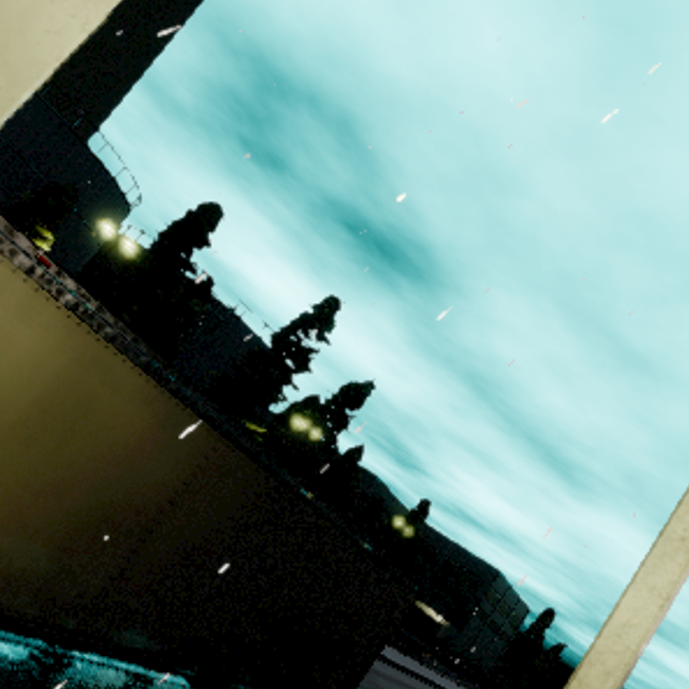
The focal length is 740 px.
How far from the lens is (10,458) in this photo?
249 inches

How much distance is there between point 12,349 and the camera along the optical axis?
5.99 meters

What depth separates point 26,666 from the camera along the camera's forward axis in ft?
28.6

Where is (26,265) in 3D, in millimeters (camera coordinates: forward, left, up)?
(5827, 2313, 524)

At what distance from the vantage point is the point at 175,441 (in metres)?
7.63

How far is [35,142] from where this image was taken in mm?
43119

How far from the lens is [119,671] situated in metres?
10.6

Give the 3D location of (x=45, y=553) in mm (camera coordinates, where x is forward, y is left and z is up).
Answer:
(6936, 2724, -1981)

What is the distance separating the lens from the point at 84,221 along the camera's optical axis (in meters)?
47.2

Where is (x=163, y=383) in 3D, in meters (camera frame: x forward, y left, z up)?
(7.22, 1.68, -0.44)

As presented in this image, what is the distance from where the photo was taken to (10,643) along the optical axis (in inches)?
358

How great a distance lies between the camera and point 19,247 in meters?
5.80
